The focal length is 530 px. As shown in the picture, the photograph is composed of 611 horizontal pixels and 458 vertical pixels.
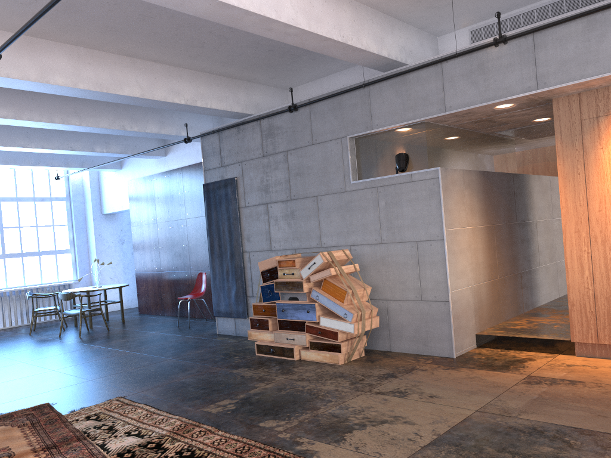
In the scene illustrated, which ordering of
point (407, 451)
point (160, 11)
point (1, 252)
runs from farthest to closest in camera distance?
point (1, 252) → point (160, 11) → point (407, 451)

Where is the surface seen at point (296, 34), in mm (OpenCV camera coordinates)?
(-311, -2008, 5140)

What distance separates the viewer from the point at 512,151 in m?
7.97

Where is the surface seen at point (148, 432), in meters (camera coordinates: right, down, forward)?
(-1.45, 1.55, 4.26)

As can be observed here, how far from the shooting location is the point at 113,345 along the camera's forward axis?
336 inches

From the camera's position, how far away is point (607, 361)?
529cm

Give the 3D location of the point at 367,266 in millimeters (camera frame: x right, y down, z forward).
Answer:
(501, 331, 6645)

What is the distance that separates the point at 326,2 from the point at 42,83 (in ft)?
10.9

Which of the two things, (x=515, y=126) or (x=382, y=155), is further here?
(x=515, y=126)

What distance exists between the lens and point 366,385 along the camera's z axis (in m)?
5.15

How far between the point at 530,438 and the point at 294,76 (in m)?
6.25

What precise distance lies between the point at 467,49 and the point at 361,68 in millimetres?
2485

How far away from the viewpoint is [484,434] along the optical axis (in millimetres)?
3727

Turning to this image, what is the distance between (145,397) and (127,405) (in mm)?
336

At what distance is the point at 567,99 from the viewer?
17.8 ft

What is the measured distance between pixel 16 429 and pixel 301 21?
4492mm

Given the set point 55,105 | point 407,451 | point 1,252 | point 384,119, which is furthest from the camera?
point 1,252

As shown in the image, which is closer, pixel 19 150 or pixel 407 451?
pixel 407 451

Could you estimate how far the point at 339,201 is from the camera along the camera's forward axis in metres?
6.88

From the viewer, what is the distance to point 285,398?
4964mm

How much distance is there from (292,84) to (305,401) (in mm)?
5507

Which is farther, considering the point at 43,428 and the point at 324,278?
the point at 324,278

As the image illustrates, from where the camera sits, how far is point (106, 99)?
6.77m
